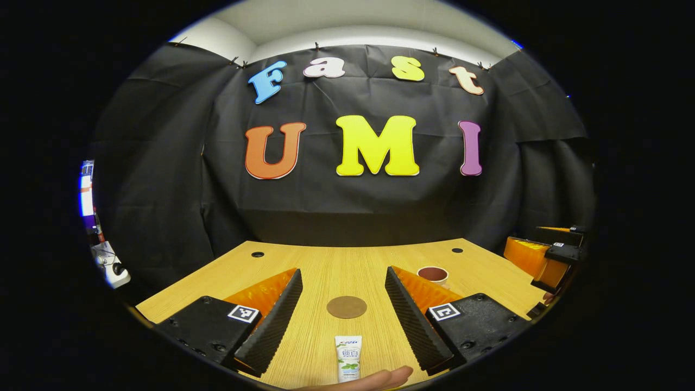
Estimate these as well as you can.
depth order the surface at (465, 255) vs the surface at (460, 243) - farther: the surface at (460, 243)
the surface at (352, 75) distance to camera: 26.1 inches
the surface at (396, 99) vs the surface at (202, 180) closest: the surface at (202, 180)
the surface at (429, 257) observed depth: 22.6 inches
